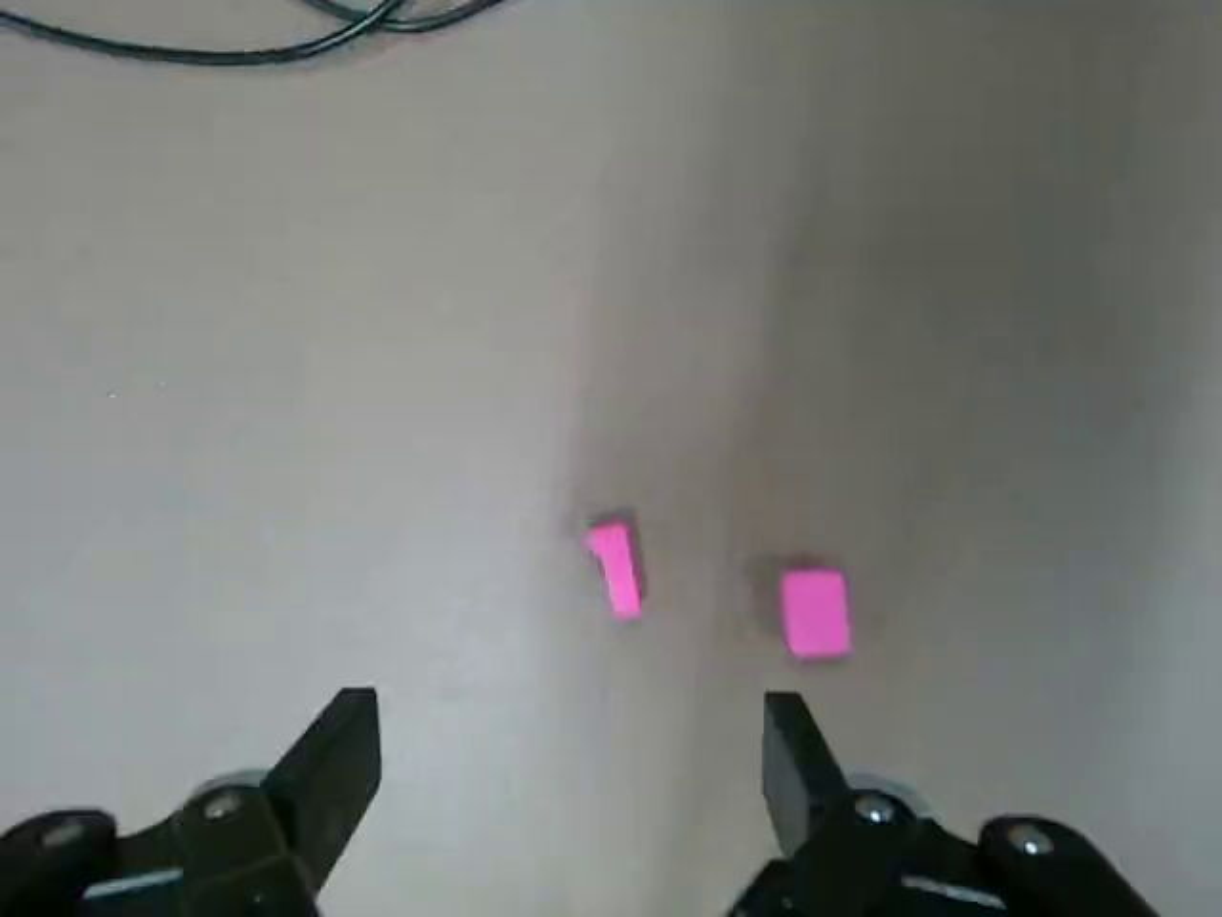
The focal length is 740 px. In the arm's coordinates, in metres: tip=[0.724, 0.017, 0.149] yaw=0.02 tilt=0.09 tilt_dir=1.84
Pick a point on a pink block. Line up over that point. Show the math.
Pink block: at (812, 593)
Where the gripper would land: (608, 583)
Offset right in the image ≈ 0.081 m
Offset up in the image ≈ -0.004 m
Image right, in the arm's axes = (cos(yaw), sin(yaw)) = (cos(0.02), sin(0.02)) = (1.000, 0.020)
Image up, in the arm's axes = (-sin(yaw), cos(yaw)) = (-0.020, 1.000)
Move = offset right × image right + offset up × image up = 0.081 × (1.000, 0.020) + (-0.004) × (-0.020, 1.000) = (0.081, -0.002) m
New position = tip + move = (0.724, 0.017) + (0.081, -0.002) = (0.805, 0.015) m
Distance to move = √(0.081² + (-0.002)²) = 0.081 m
Lined up before the move (within 0.02 m)? 0.081 ≥ 0.02, so no
